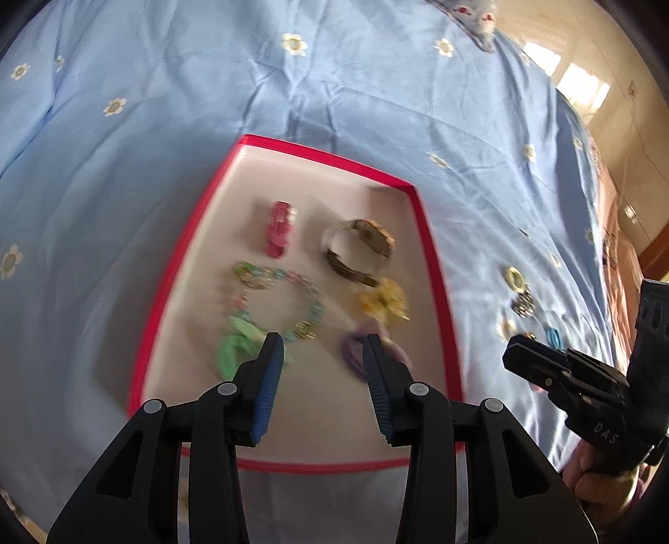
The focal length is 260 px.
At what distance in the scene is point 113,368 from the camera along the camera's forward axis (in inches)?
4.49

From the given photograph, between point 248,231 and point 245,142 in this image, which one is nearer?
point 248,231

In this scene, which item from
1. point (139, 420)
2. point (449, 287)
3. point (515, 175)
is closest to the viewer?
point (139, 420)

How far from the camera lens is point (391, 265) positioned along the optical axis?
0.776 feet

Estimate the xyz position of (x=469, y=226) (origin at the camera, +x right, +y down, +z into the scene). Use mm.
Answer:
(201, -67, 308)

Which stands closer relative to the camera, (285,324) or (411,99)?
(285,324)

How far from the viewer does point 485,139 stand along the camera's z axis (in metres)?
0.425

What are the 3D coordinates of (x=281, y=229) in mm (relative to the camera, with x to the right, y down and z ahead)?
(-34, -38, 209)

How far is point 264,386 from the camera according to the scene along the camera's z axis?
0.273ft

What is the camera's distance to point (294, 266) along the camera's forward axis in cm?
20.4

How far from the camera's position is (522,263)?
0.305 metres

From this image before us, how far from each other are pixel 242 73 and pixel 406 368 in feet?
1.498

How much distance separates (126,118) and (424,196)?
0.469m

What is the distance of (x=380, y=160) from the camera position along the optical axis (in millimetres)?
321

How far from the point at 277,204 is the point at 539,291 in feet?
1.279

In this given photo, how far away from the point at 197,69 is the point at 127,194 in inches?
10.59

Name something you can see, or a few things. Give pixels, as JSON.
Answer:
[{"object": "mesh band", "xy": [360, 247]}]

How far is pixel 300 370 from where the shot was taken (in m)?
0.162
